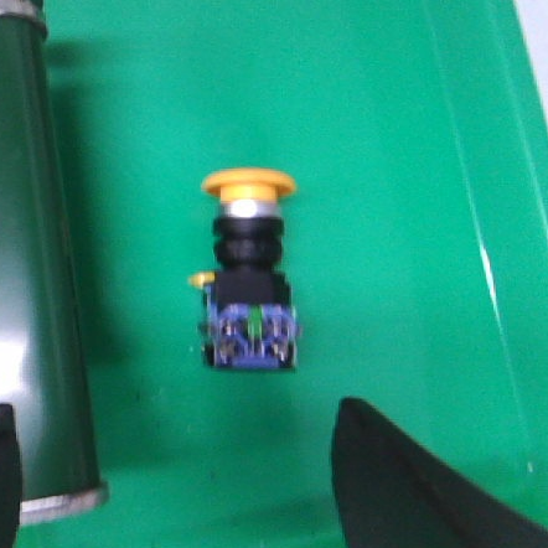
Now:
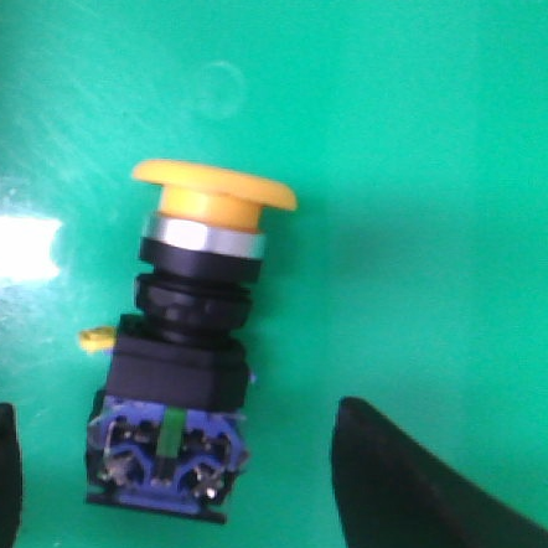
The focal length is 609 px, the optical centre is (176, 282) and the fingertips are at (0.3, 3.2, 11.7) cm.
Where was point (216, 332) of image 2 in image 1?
[267, 263]
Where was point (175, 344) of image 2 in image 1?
[247, 271]
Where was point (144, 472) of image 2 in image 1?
[244, 349]
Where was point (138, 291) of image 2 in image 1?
[217, 252]
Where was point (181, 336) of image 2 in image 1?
[249, 267]
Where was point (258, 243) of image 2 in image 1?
[281, 209]
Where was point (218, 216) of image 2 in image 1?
[259, 195]
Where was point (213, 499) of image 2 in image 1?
[285, 360]
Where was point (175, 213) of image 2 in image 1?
[234, 199]
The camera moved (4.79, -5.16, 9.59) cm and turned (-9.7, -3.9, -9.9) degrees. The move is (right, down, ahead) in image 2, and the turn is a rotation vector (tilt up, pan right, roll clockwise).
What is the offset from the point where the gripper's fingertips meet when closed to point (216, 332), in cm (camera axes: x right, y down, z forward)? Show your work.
In image 1: (267, 263)
Lens distortion: small
Without the rotation = (267, 263) rotated by (9.7, 3.9, 9.9) degrees = (323, 178)
Disparity in y = 178 - 332 = -154 px
Pixels from centre = 178 - 282 = -104 px
Depth = (focal length * move down - pixels from centre * move ahead) / disparity = (609 * (-5.16) - (-104) * 9.59) / (-154) = (-3142.44 - (-997.36)) / (-154) = -2145.08 / (-154) = 13.9 cm
Right of the camera = (x - centre x) * depth / focal length = (216 - 176) * 13.9 / 609 = 0.9 cm
Down from the camera = (y - centre y) * depth / focal length = (332 - 282) * 13.9 / 609 = 1.1 cm
From the fingertips = (right, down, depth) - fingertips = (0.9, 1.1, 13.9) - (0.3, 3.2, 11.7) = (0.6, -2.1, 2.2) cm
Would closing now pinch that exact spot? no
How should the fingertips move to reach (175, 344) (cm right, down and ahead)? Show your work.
In image 1: (247, 271)
Lens distortion: small
Without the rotation = (247, 271) rotated by (9.7, 3.9, 9.9) degrees = (301, 183)
Disparity in y = 183 - 344 = -161 px
Pixels from centre = 183 - 282 = -99 px
Depth = (focal length * move down - pixels from centre * move ahead) / disparity = (609 * (-5.16) - (-99) * 9.59) / (-161) = (-3142.44 - (-949.41)) / (-161) = -2193.03 / (-161) = 13.6 cm
Right of the camera = (x - centre x) * depth / focal length = (175 - 176) * 13.6 / 609 = 0.0 cm
Down from the camera = (y - centre y) * depth / focal length = (344 - 282) * 13.6 / 609 = 1.4 cm
From the fingertips = (right, down, depth) - fingertips = (0.0, 1.4, 13.6) - (0.3, 3.2, 11.7) = (-0.3, -1.8, 1.9) cm
Would closing now pinch that exact spot? no
